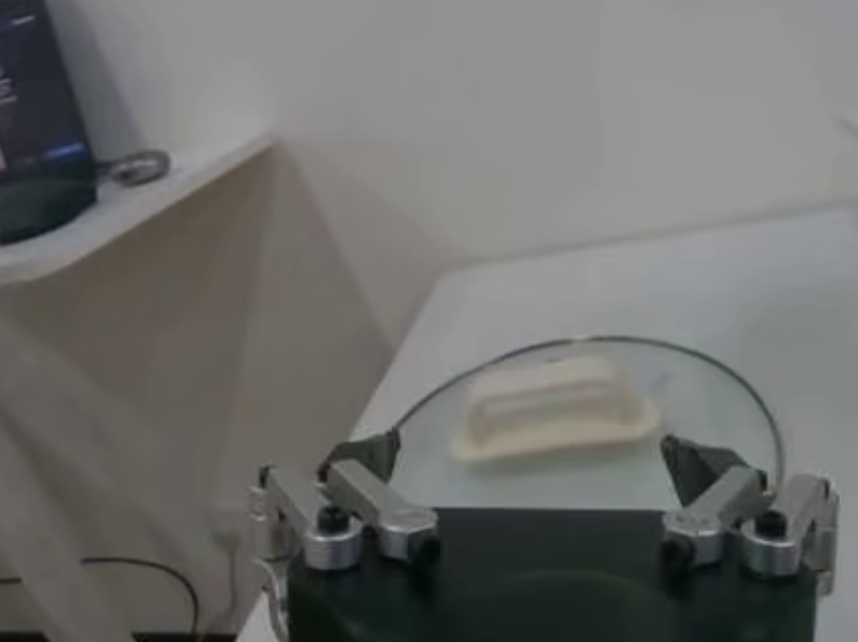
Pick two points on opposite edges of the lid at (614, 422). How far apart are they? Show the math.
Actual size: about 27.2 cm
Edges: (405, 420), (775, 425)
Size in the image = sqrt((775 - 405)^2 + (425 - 420)^2) = 370 px
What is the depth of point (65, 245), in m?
0.507
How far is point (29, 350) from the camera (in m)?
0.996
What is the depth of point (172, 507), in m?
1.088
